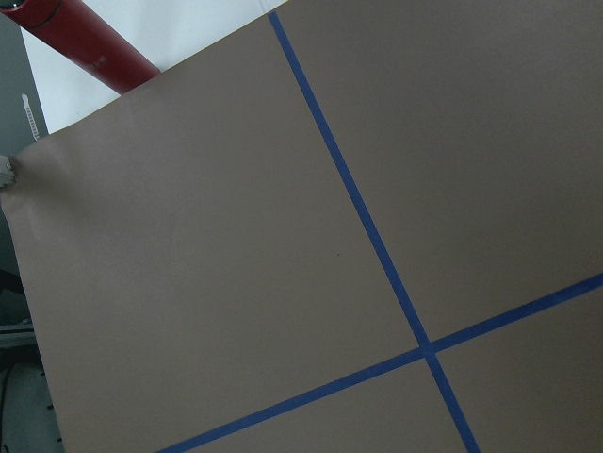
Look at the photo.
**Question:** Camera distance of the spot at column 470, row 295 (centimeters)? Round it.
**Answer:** 40 centimeters

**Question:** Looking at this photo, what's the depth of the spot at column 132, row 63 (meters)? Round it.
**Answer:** 0.55 meters

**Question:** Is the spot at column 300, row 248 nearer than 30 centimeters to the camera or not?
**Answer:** no

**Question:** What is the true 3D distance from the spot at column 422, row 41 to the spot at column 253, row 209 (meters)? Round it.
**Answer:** 0.24 meters

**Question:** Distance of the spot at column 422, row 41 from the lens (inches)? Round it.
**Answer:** 17 inches

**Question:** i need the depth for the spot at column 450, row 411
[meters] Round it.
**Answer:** 0.39 meters

